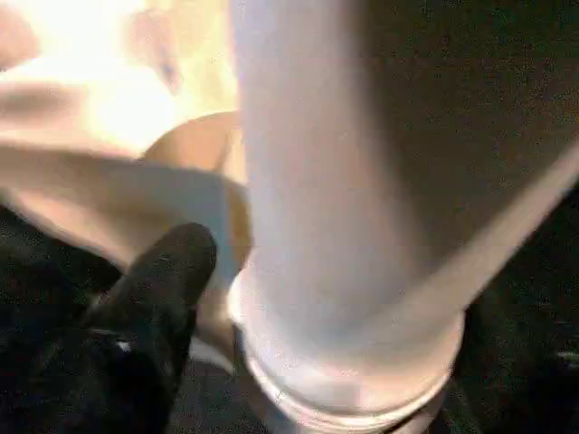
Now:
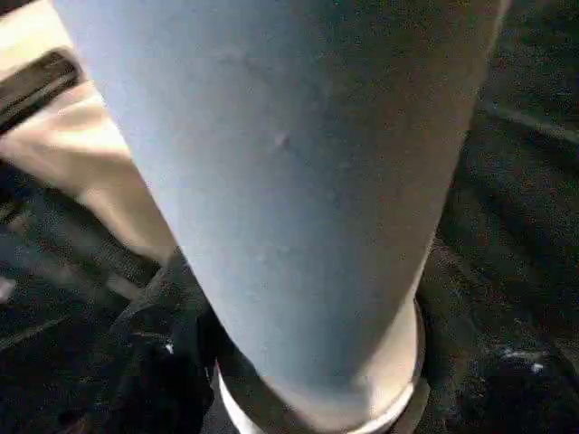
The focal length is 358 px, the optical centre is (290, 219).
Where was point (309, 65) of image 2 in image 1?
moved
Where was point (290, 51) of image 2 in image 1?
moved
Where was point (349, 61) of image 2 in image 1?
moved
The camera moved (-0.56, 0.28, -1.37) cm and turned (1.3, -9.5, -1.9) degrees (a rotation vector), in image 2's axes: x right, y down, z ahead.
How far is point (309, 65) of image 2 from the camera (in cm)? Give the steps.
Same point in image 1: it moved, so can't triangulate
Estimated depth ~ 3.6 cm
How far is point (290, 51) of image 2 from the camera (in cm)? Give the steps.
Same point in image 1: it moved, so can't triangulate
Estimated depth ~ 3.5 cm
